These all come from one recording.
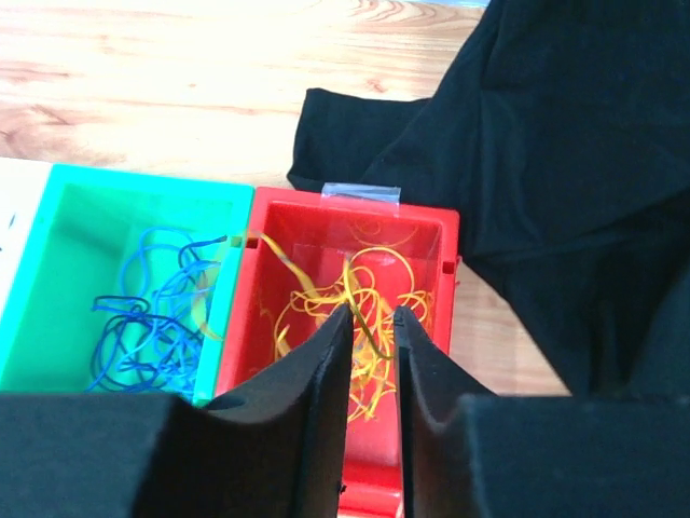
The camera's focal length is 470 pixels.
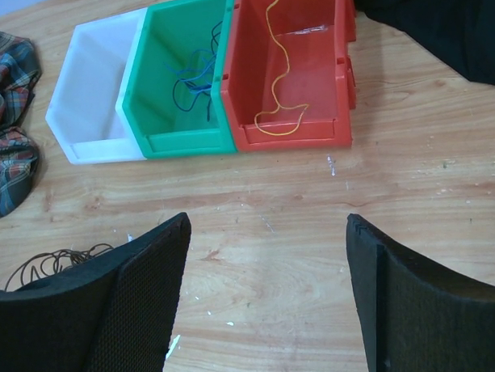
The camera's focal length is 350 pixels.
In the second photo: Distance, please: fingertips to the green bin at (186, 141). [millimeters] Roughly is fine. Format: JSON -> {"value_mm": 259}
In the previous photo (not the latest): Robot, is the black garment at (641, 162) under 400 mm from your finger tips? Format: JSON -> {"value": true}
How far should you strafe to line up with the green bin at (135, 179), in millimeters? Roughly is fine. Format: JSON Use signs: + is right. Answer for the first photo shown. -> {"right_mm": -145}
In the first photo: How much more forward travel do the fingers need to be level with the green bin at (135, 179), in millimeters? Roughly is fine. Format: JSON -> {"value_mm": 126}
